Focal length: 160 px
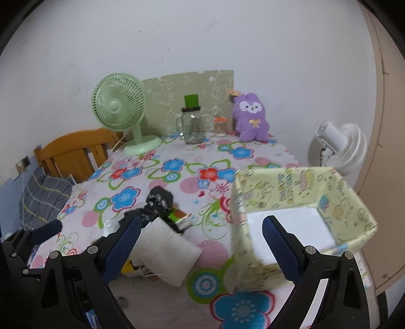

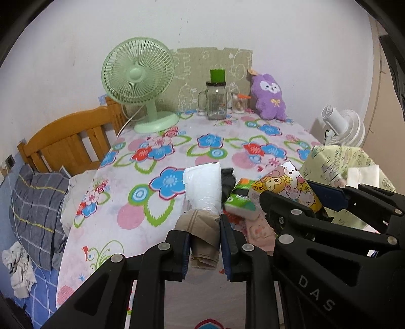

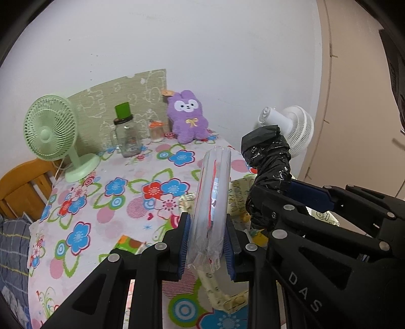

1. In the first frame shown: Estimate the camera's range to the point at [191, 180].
approx. 39.0cm
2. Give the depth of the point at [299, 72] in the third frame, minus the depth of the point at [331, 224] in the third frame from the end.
48.5cm
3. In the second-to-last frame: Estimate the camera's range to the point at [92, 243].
approx. 20.2cm
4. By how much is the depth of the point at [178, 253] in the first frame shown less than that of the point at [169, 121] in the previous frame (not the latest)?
31.9cm
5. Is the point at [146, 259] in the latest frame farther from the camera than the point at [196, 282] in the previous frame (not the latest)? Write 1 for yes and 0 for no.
0
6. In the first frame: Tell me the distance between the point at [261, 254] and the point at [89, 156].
approx. 98.2cm
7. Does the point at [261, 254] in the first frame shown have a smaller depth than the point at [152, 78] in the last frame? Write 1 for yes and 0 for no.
1
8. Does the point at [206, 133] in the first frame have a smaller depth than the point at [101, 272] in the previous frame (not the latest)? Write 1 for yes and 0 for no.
0
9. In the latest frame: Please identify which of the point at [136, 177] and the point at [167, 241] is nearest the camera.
the point at [167, 241]
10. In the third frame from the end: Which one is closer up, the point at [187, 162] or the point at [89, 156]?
the point at [187, 162]
